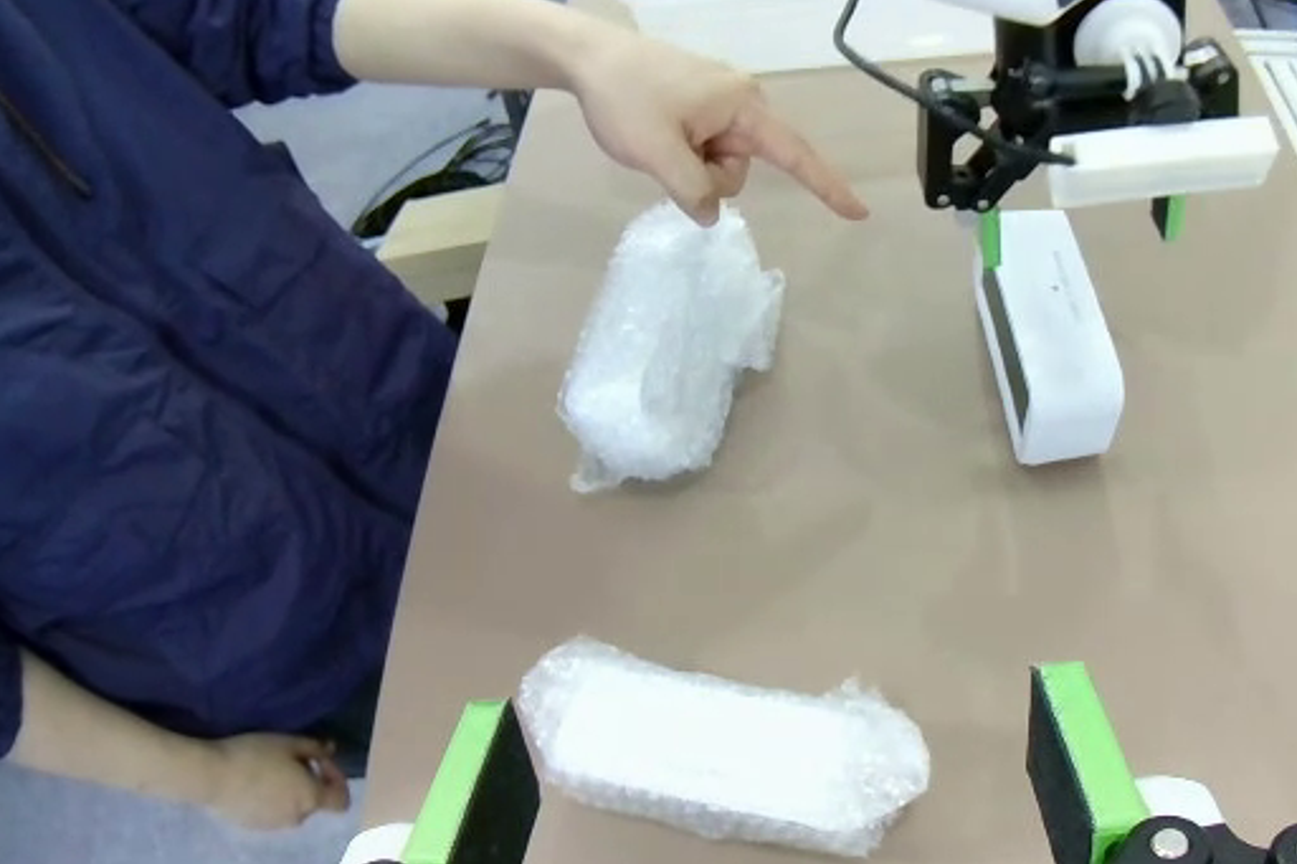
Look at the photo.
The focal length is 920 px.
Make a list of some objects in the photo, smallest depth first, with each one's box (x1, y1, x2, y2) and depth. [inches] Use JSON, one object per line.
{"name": "white rectangular device", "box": [1049, 117, 1279, 208], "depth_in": 10.3}
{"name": "bubble-wrapped package", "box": [517, 636, 930, 856], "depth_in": 14.5}
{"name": "white rectangular device", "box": [975, 210, 1125, 466], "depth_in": 17.3}
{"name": "bubble-wrapped package", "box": [560, 203, 783, 492], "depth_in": 18.7}

